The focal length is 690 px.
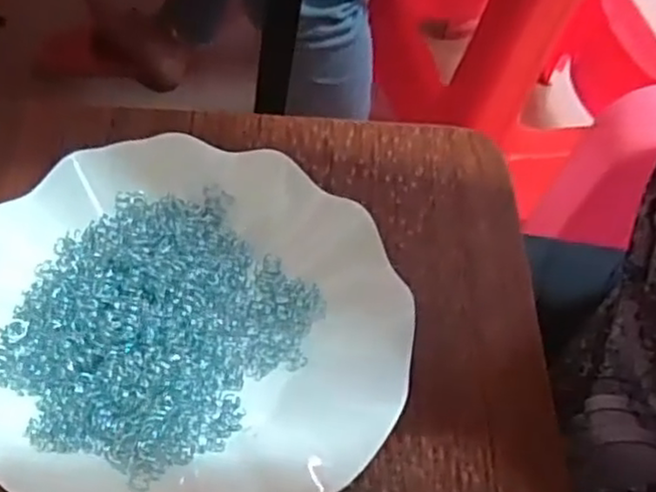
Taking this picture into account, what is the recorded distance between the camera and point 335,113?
2.723 feet

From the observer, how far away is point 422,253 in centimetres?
34.1

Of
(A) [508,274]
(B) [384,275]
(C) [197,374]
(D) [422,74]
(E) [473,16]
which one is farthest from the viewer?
(E) [473,16]

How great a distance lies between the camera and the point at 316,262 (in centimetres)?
30.6

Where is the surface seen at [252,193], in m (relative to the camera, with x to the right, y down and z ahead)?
(-0.036, -0.023, 0.322)

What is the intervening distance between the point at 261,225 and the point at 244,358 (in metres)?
0.066

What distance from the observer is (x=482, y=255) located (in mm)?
346

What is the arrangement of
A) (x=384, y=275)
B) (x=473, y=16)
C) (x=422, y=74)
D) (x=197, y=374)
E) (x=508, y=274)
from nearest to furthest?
1. (x=197, y=374)
2. (x=384, y=275)
3. (x=508, y=274)
4. (x=422, y=74)
5. (x=473, y=16)

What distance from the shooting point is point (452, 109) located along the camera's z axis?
88.5 centimetres

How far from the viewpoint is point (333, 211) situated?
31.6 centimetres

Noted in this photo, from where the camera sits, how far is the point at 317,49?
0.726 metres

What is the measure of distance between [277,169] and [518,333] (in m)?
0.129

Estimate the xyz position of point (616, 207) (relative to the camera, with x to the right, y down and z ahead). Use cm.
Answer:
(17.5, -2.0, 49.4)

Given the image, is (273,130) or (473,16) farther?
(473,16)

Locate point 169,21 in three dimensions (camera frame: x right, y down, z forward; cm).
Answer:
(-25.9, -35.3, 112.0)

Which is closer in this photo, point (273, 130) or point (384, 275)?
point (384, 275)

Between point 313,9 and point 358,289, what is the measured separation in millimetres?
453

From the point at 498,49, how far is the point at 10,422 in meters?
0.724

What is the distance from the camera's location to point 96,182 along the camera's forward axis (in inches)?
12.06

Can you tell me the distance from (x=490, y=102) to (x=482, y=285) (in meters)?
0.588

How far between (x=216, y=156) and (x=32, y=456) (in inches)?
6.41

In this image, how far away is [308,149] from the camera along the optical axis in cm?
37.1
